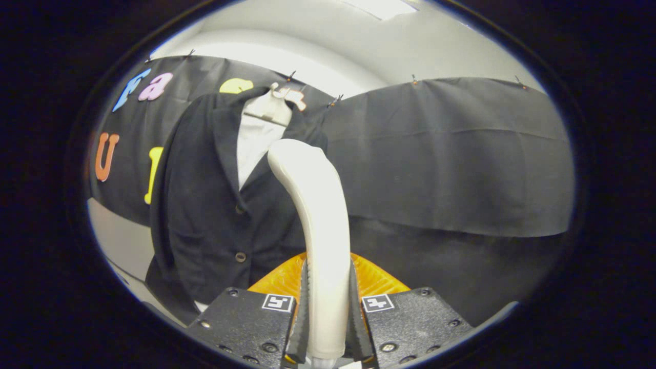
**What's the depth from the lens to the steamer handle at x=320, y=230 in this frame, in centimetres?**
Roughly 11.2 cm.

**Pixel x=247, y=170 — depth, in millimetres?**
Roughly 314 mm.

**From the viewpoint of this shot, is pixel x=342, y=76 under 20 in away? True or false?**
False.

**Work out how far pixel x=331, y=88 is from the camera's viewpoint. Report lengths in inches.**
Roughly 41.1 in.

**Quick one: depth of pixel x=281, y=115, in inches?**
Roughly 15.1 in.

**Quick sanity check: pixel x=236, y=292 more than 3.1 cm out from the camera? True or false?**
True.

